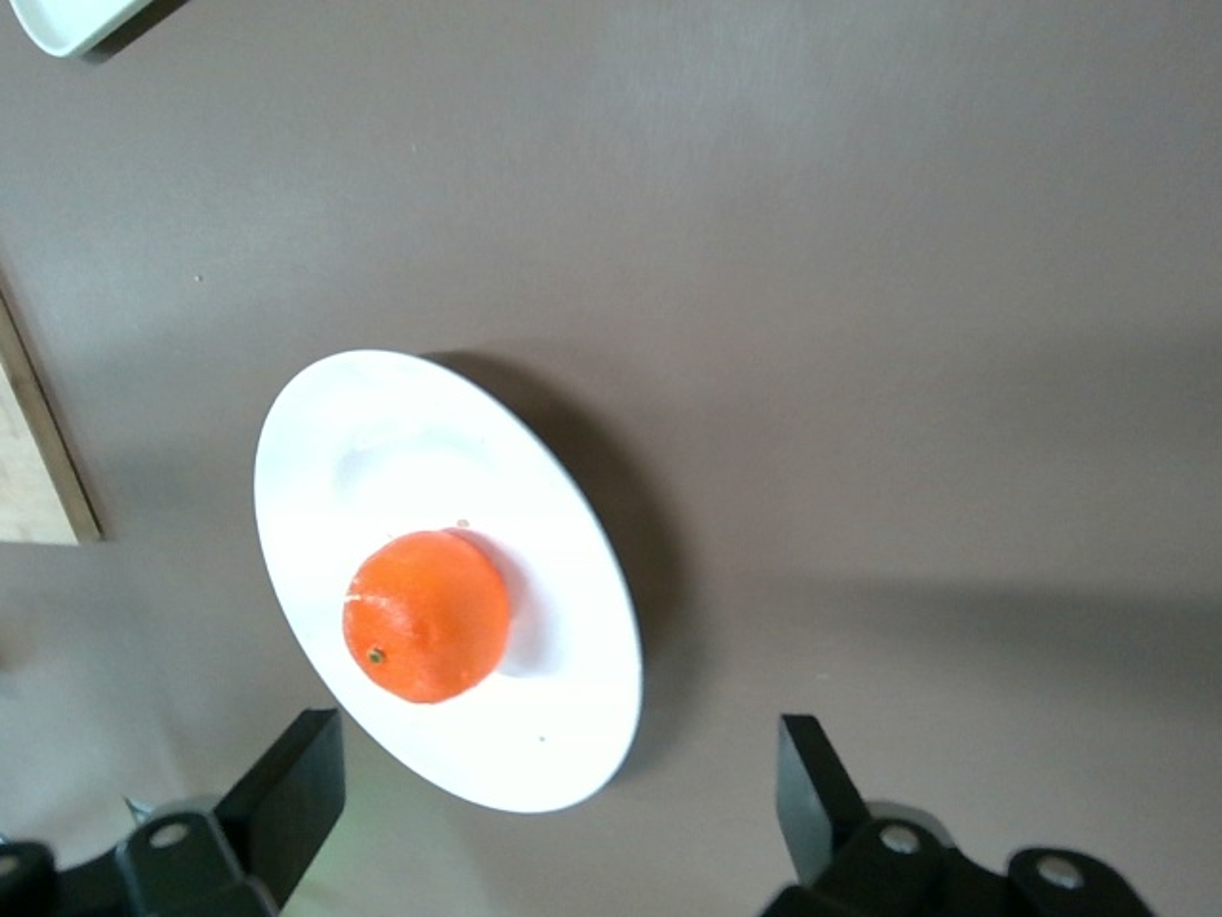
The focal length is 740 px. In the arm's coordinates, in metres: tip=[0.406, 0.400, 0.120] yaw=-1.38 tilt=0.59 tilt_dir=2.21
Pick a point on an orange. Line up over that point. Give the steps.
Orange: pixel (426, 602)
Where the gripper would land: (760, 523)
Gap right in the picture ≈ -0.110 m
Gap up in the picture ≈ -0.036 m
Picture right, in the arm's axes = (cos(yaw), sin(yaw)) = (cos(-1.38), sin(-1.38)) = (0.190, -0.982)
Picture up, in the arm's axes = (-sin(yaw), cos(yaw)) = (0.982, 0.190)
Move = gap right · picture right + gap up · picture up = -0.110 · (0.190, -0.982) + (-0.036) · (0.982, 0.190) = (-0.056, 0.101) m
Goal = tip + move = (0.406, 0.400) + (-0.056, 0.101) = (0.350, 0.501) m
Distance to move = √((-0.056)² + 0.101²) = 0.115 m
Lined up already (within 0.02 m)? 0.115 ≥ 0.02, so no
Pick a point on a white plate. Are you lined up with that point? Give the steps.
White plate: pixel (384, 447)
Where the gripper would land: (760, 523)
Gap right in the picture ≈ -0.166 m
Gap up in the picture ≈ 0.006 m
Picture right, in the arm's axes = (cos(yaw), sin(yaw)) = (cos(-1.38), sin(-1.38)) = (0.190, -0.982)
Picture up, in the arm's axes = (-sin(yaw), cos(yaw)) = (0.982, 0.190)
Move = gap right · picture right + gap up · picture up = -0.166 · (0.190, -0.982) + 0.006 · (0.982, 0.190) = (-0.026, 0.164) m
Goal = tip + move = (0.406, 0.400) + (-0.026, 0.164) = (0.380, 0.564) m
Distance to move = √((-0.026)² + 0.164²) = 0.166 m
Lined up (within 0.02 m)? 0.166 ≥ 0.02, so no
